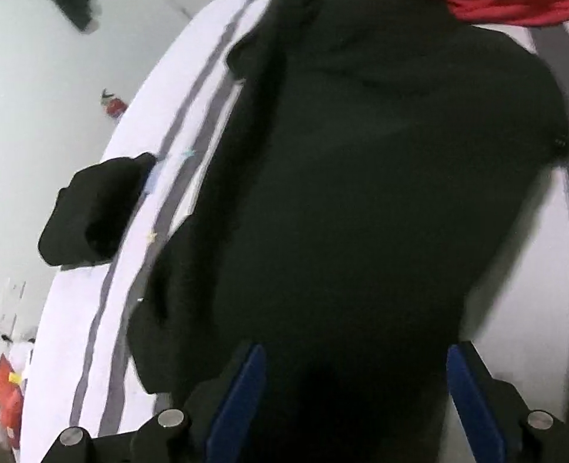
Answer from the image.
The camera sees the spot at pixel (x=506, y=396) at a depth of 6.9 cm.
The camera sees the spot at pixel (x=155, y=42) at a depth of 209.6 cm.
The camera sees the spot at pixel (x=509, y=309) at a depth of 16.2 cm.
